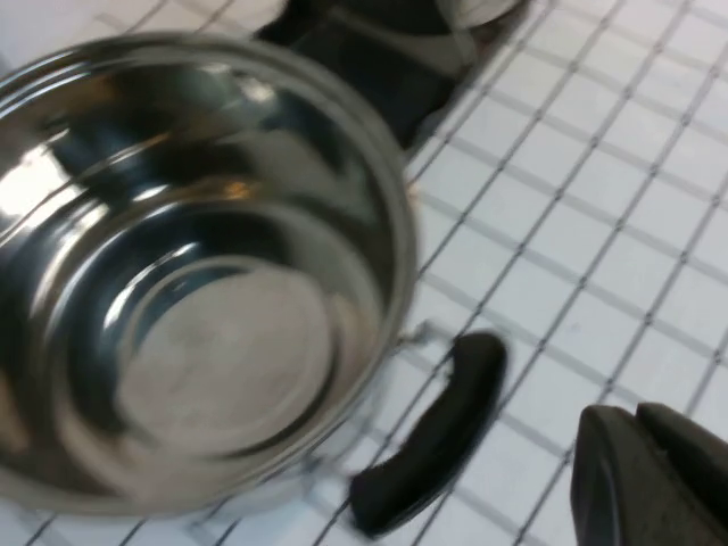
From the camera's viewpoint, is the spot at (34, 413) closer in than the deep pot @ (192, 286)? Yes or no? yes
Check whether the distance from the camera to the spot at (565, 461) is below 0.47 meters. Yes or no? yes
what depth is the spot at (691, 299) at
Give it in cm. 41 centimeters
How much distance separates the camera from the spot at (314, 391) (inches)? 16 inches
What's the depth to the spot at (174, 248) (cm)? 44 centimeters
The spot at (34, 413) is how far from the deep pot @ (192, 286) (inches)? 5 inches
